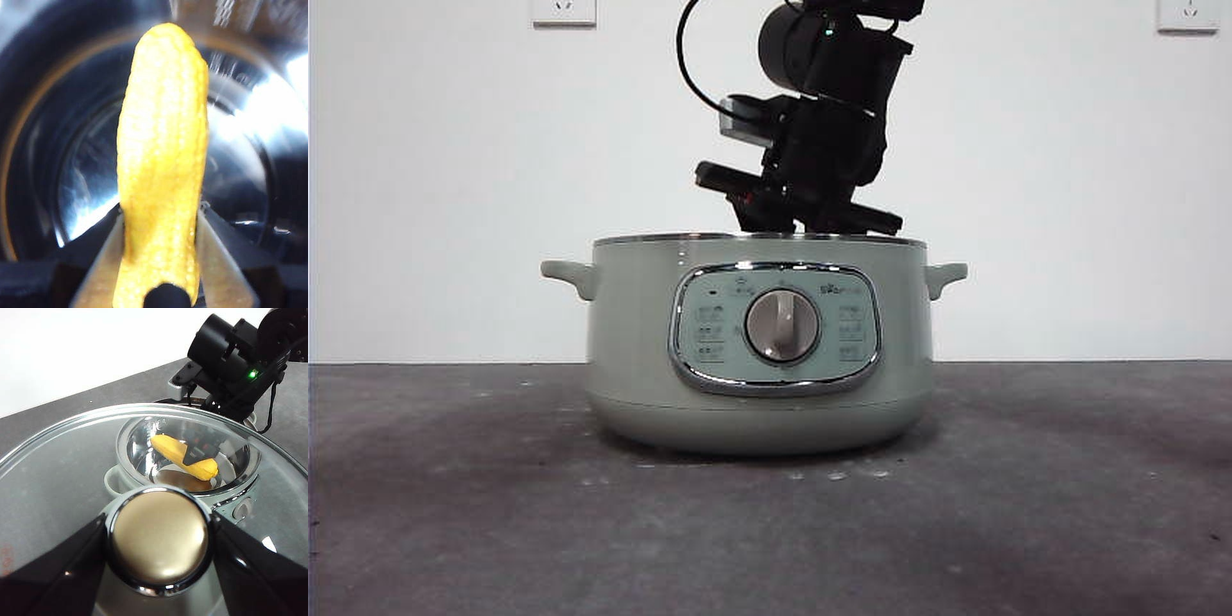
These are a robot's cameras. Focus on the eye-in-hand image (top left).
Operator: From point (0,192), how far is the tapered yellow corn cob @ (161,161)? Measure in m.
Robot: 0.104
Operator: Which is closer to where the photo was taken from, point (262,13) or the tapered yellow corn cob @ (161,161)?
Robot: tapered yellow corn cob @ (161,161)
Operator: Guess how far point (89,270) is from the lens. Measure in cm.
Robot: 8.3
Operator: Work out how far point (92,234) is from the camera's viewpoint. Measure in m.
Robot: 0.098
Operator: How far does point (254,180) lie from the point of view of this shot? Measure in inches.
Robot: 7.4
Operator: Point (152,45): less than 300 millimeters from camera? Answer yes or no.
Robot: Yes.
